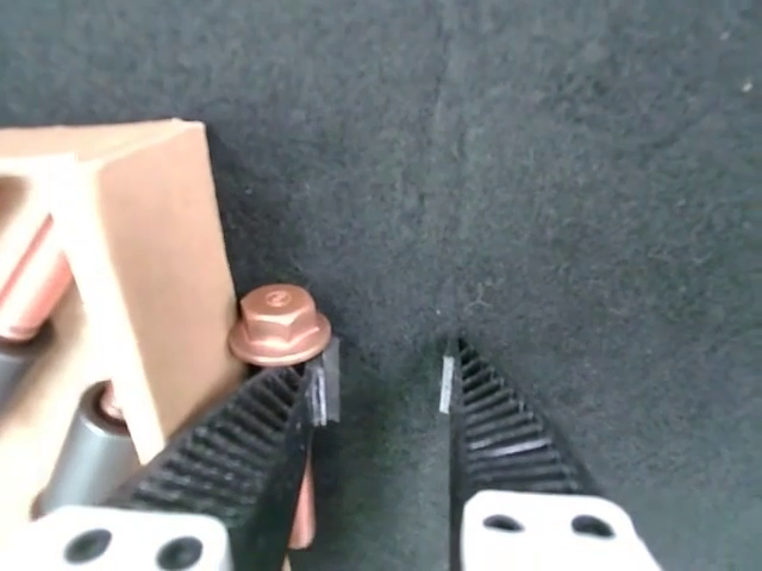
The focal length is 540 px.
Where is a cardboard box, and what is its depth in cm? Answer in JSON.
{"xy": [156, 263], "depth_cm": 10.4}
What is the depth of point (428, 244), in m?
0.13
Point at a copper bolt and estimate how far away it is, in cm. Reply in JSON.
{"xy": [280, 325], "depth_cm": 11.9}
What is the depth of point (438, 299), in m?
0.13
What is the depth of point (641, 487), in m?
0.15
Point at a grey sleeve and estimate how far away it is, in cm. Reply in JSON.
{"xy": [77, 457], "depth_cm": 12.5}
